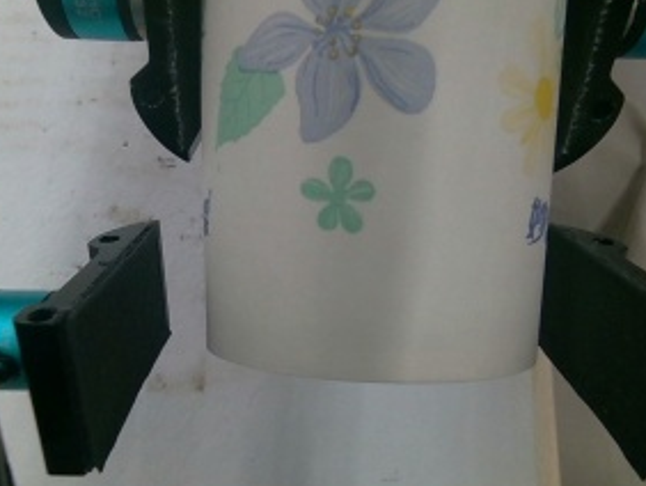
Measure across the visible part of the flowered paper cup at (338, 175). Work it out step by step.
Actual span ≈ 4.3 cm
Opposite edges: (207, 175), (548, 175)
Apparent span = 548 - 207 = 341 px
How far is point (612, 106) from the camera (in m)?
0.072
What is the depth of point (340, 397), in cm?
20.6
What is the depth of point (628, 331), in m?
0.070
